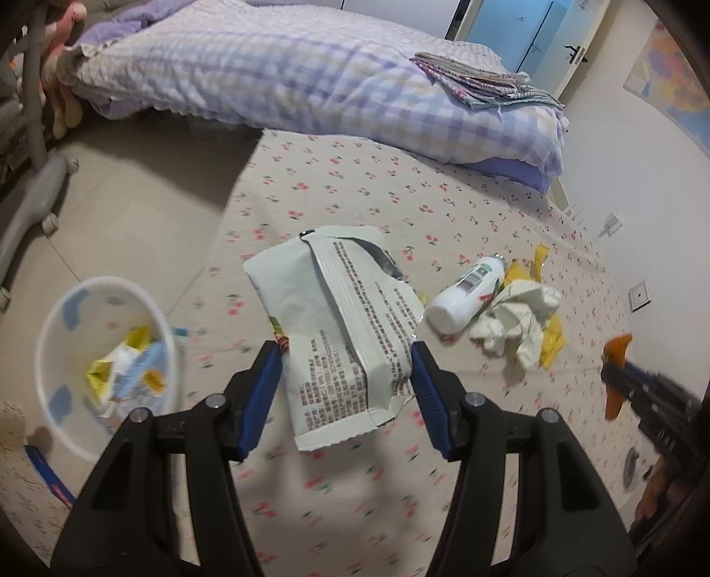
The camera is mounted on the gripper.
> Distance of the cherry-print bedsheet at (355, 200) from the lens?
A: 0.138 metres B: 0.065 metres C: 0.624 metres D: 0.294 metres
D
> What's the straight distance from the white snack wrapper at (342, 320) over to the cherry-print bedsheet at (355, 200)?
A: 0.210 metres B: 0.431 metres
A
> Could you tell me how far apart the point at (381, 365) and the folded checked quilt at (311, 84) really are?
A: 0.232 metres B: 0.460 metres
B
